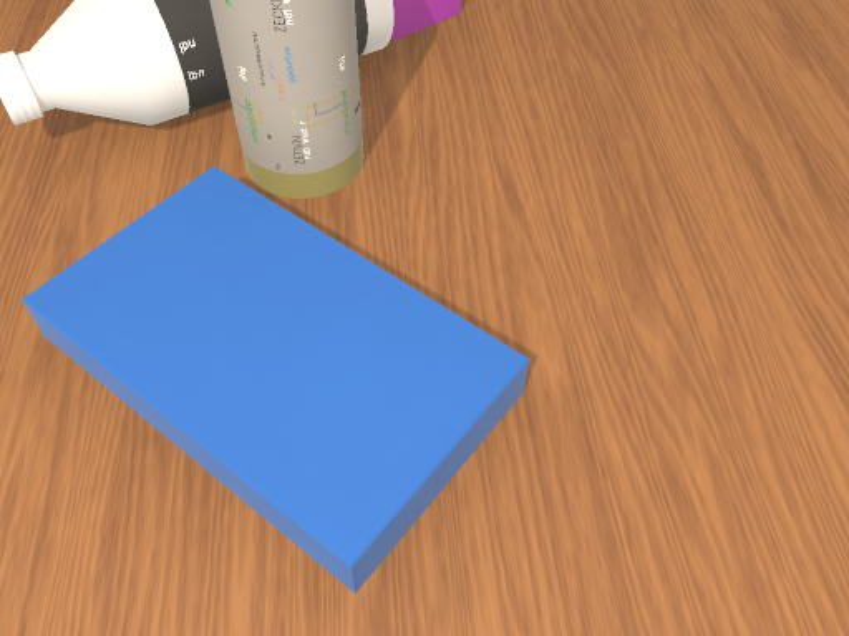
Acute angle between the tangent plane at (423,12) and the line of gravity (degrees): 0
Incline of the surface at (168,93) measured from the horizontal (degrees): 83
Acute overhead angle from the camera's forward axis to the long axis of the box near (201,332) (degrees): 53
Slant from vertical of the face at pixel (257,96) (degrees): 0
